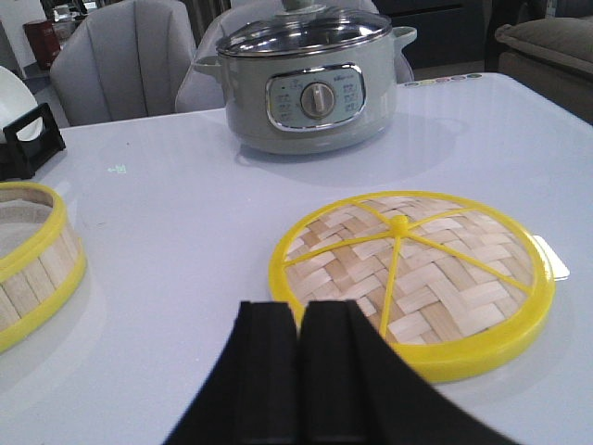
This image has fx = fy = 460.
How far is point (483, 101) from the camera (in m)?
0.72
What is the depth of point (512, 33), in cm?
152.2
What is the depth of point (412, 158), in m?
0.58
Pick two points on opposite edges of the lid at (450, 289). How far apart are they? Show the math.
Real span ≈ 21.7 cm
Opposite edges: (300, 221), (540, 330)
Span in the image = sqrt((540 - 300)^2 + (330 - 221)^2) = 264 px
